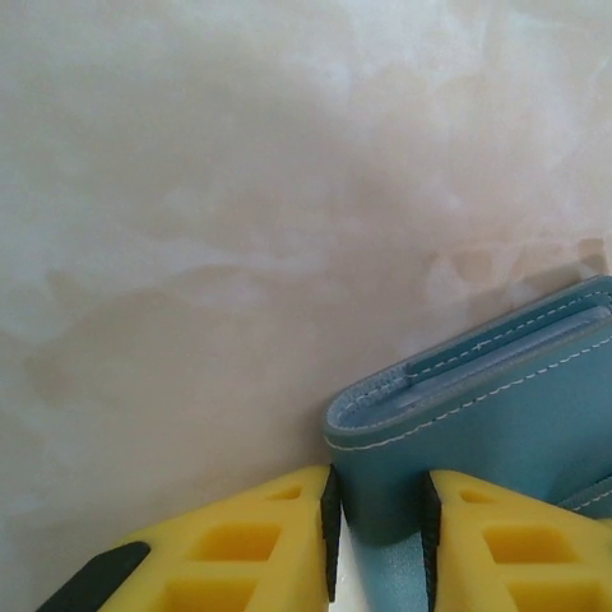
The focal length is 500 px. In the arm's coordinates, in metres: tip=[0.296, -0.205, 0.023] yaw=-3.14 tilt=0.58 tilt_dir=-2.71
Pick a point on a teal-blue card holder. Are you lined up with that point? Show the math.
Teal-blue card holder: at (515, 408)
Going straight down, the gripper lands at: (383, 493)
Offset right in the picture ~ 0.028 m
Offset up in the picture ~ 0.013 m
Picture right, in the arm's axes = (cos(yaw), sin(yaw)) = (cos(-3.14), sin(-3.14)) = (-1.000, -0.002)
Picture up, in the arm's axes = (-sin(yaw), cos(yaw)) = (0.002, -1.000)
Move = offset right * picture right + offset up * picture up = 0.028 * (-1.000, -0.002) + 0.013 * (0.002, -1.000) = (-0.028, -0.013) m
Goal = tip + move = (0.296, -0.205) + (-0.028, -0.013) = (0.268, -0.218) m
Length of the move = sqrt((-0.028)**2 + (-0.013)**2) = 0.031 m
Lined up (within 0.02 m)? 0.031 >= 0.02, so no
